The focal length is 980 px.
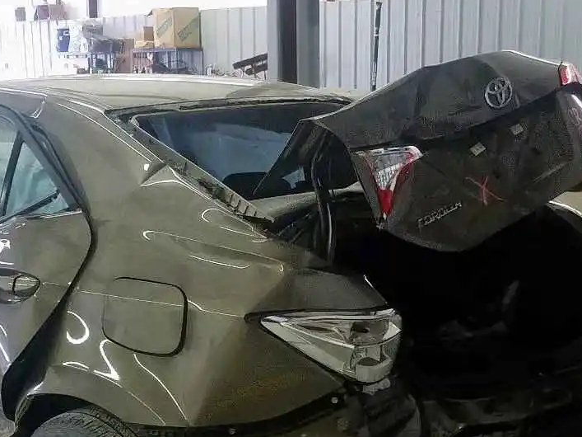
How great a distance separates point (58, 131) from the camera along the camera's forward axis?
2.71 metres

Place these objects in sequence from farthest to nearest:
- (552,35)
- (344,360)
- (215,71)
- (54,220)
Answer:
(215,71) → (552,35) → (54,220) → (344,360)

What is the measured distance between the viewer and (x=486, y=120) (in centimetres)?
233

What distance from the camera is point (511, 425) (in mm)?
2477

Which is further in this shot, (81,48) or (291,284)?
(81,48)

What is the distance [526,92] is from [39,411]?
152 centimetres

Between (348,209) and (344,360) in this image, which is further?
(348,209)

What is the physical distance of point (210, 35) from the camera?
53.8ft

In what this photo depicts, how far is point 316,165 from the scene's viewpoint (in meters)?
2.36

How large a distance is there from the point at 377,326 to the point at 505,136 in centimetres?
57

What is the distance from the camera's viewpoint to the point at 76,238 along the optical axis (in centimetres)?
252

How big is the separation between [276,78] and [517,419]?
4888mm

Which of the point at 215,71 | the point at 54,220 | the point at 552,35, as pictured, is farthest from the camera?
the point at 215,71

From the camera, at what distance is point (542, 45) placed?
13.3 metres

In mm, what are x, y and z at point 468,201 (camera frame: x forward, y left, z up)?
(2287, -407, 36)

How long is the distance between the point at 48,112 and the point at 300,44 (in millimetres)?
4383

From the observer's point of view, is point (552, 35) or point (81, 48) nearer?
point (552, 35)

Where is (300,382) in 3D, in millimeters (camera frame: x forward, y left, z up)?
(2183, -20, -368)

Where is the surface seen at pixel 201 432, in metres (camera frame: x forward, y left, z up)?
(2.26, 0.21, -0.50)

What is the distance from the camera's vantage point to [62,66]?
18382 millimetres

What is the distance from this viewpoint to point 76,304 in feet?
8.12

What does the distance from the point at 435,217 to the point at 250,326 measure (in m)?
0.48

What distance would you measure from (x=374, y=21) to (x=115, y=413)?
1094cm
